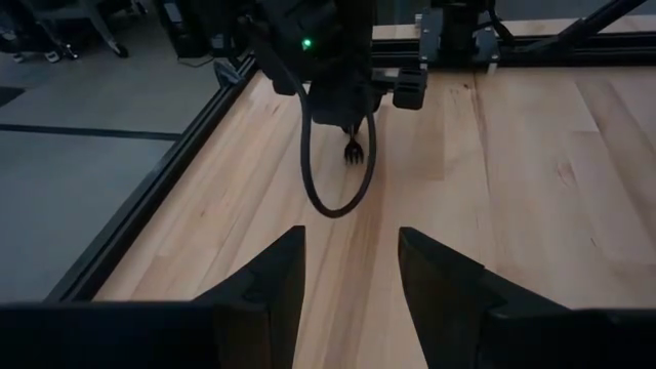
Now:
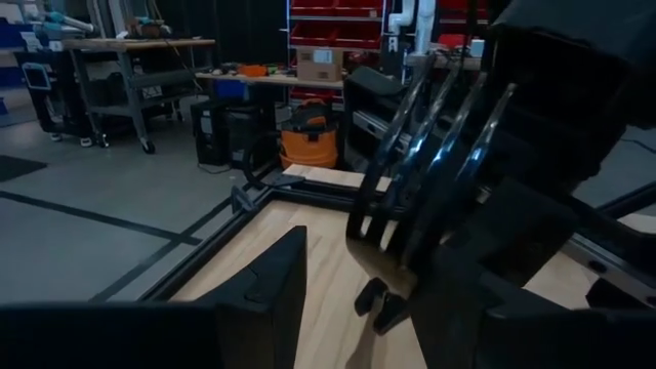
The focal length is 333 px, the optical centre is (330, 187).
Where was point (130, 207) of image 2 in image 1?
[125, 117]
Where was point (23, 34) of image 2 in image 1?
out of view
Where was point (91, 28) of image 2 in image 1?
out of view
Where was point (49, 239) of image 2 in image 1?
[60, 161]
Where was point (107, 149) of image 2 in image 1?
[77, 60]
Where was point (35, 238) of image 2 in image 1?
[47, 162]
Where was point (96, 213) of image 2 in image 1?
[94, 129]
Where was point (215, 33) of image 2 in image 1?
out of view
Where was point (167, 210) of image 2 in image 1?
[162, 113]
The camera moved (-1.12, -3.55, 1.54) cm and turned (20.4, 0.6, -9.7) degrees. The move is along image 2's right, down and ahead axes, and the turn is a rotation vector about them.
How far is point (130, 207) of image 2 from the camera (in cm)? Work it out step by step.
Match in image 1: (125, 117)
Lens distortion: small
Without the rotation = (125, 117) rotated by (-20.4, -0.6, 9.7) degrees = (131, 203)
Parallax in y = 203 - 207 = -4 px, too small to triangulate
Depth by eye ≈ 230.8 cm
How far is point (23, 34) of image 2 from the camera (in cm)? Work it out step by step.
Match in image 1: out of view, so can't triangulate
Depth by eye ≈ 324.4 cm
